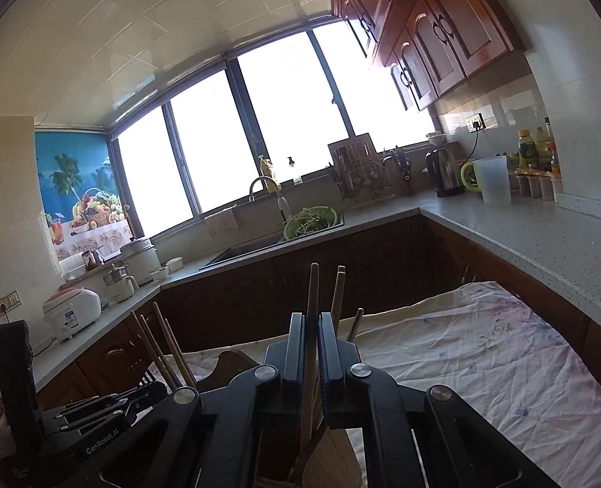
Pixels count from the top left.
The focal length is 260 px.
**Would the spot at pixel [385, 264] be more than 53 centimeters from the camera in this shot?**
yes

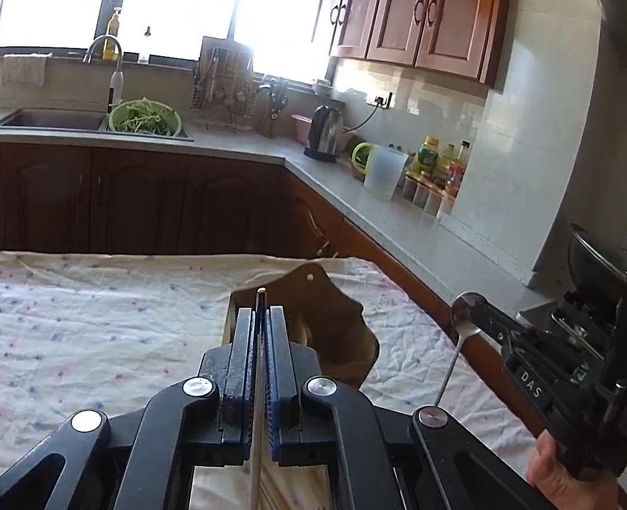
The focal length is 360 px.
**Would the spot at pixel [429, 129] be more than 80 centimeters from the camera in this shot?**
yes

